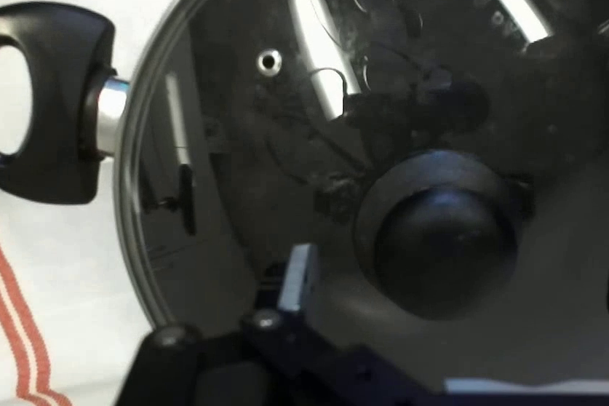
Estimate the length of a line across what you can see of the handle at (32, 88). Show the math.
Physical size ~ 7.8 cm
Edges: (8, 192), (53, 2)
Size in the image = sqrt((53 - 8)**2 + (192 - 2)**2) = 195 px
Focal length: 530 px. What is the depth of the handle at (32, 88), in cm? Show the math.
Depth = focal length * physical size / size in the image = 530 * 7.8 / 195 = 21.2 cm
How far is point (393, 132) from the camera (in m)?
0.19
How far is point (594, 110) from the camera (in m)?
0.19
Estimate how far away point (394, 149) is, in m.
0.19
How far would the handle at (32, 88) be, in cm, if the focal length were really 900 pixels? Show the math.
Depth = focal length * physical size / size in the image = 900 * 7.8 / 195 = 36.0 cm
